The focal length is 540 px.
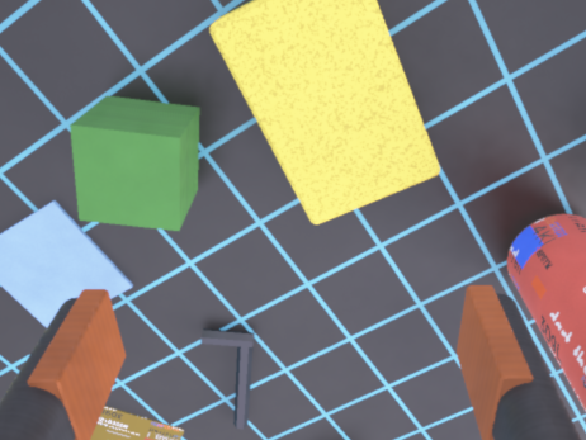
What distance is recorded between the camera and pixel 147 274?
0.32m

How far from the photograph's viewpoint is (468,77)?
25.8cm

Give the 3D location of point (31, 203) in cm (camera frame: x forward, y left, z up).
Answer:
(29.9, 14.0, 0.9)

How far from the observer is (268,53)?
0.23 metres

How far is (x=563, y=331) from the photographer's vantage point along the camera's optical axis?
231 mm

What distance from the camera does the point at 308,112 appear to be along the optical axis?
0.24m

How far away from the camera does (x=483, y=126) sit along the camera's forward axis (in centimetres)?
26.9

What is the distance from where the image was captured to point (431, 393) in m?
0.36

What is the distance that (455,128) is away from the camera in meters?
0.27

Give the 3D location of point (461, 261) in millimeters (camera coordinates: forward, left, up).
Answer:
(307, -97, -24)
